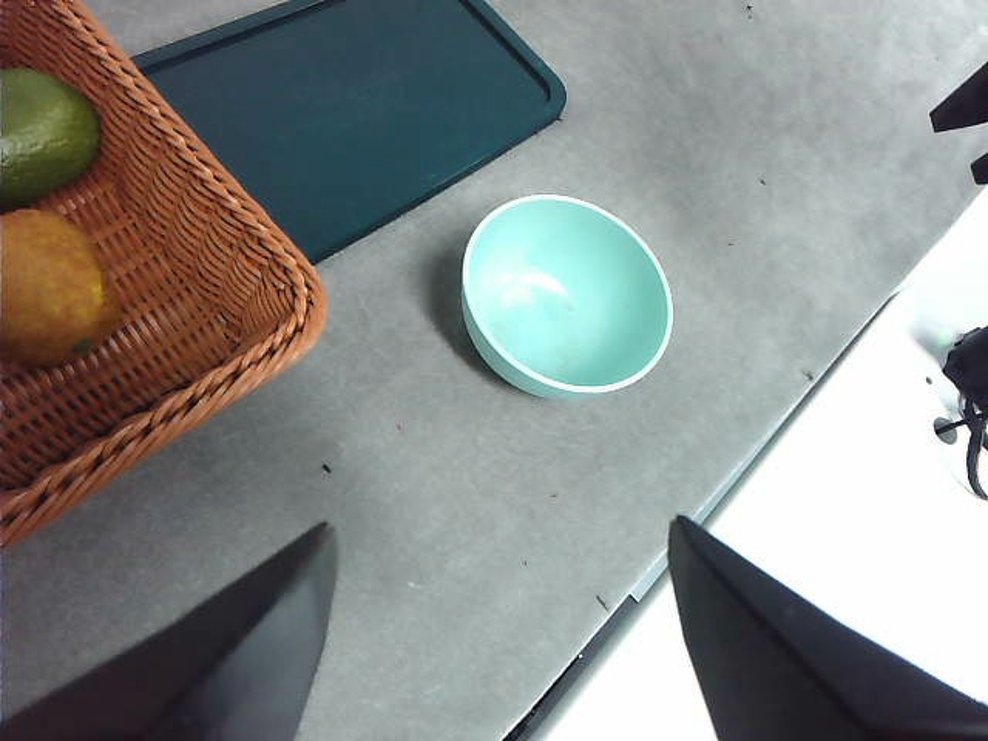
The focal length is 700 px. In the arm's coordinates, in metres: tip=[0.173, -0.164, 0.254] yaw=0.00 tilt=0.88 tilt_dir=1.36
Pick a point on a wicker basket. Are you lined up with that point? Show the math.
Wicker basket: at (186, 294)
Spot straight below the gripper: (385, 673)
Error right in the picture ≈ -0.117 m
Error up in the picture ≈ 0.174 m
Picture right, in the arm's axes = (cos(yaw), sin(yaw)) = (cos(0.00), sin(0.00)) = (1.000, 0.000)
Picture up, in the arm's axes = (-sin(yaw), cos(yaw)) = (0.000, 1.000)
Move = error right × picture right + error up × picture up = -0.117 × (1.000, 0.000) + 0.174 × (0.000, 1.000) = (-0.117, 0.174) m
Goal = tip + move = (0.173, -0.164) + (-0.117, 0.174) = (0.056, 0.010) m
Distance to move = √((-0.117)² + 0.174²) = 0.210 m
Lined up (within 0.02 m)? 0.210 ≥ 0.02, so no
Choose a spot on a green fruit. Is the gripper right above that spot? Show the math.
Green fruit: at (43, 131)
Spot straight below the gripper: (385, 673)
Error right in the picture ≈ -0.179 m
Error up in the picture ≈ 0.217 m
Picture right, in the arm's axes = (cos(yaw), sin(yaw)) = (cos(0.00), sin(0.00)) = (1.000, 0.000)
Picture up, in the arm's axes = (-sin(yaw), cos(yaw)) = (0.000, 1.000)
Move = error right × picture right + error up × picture up = -0.179 × (1.000, 0.000) + 0.217 × (0.000, 1.000) = (-0.179, 0.217) m
Goal = tip + move = (0.173, -0.164) + (-0.179, 0.217) = (-0.006, 0.053) m
Distance to move = √((-0.179)² + 0.217²) = 0.281 m
Lined up (within 0.02 m)? 0.281 ≥ 0.02, so no
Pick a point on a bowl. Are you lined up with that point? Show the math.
Bowl: at (567, 294)
Spot straight below the gripper: (385, 673)
Error right in the picture ≈ 0.094 m
Error up in the picture ≈ 0.217 m
Picture right, in the arm's axes = (cos(yaw), sin(yaw)) = (cos(0.00), sin(0.00)) = (1.000, 0.000)
Picture up, in the arm's axes = (-sin(yaw), cos(yaw)) = (0.000, 1.000)
Move = error right × picture right + error up × picture up = 0.094 × (1.000, 0.000) + 0.217 × (0.000, 1.000) = (0.094, 0.217) m
Goal = tip + move = (0.173, -0.164) + (0.094, 0.217) = (0.267, 0.053) m
Distance to move = √(0.094² + 0.217²) = 0.236 m
Lined up (within 0.02 m)? 0.236 ≥ 0.02, so no
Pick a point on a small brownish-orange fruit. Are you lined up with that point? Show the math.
Small brownish-orange fruit: at (50, 286)
Spot straight below the gripper: (385, 673)
Error right in the picture ≈ -0.157 m
Error up in the picture ≈ 0.140 m
Picture right, in the arm's axes = (cos(yaw), sin(yaw)) = (cos(0.00), sin(0.00)) = (1.000, 0.000)
Picture up, in the arm's axes = (-sin(yaw), cos(yaw)) = (0.000, 1.000)
Move = error right × picture right + error up × picture up = -0.157 × (1.000, 0.000) + 0.140 × (0.000, 1.000) = (-0.157, 0.140) m
Goal = tip + move = (0.173, -0.164) + (-0.157, 0.140) = (0.016, -0.024) m
Distance to move = √((-0.157)² + 0.140²) = 0.210 m
Lined up (within 0.02 m)? 0.210 ≥ 0.02, so no
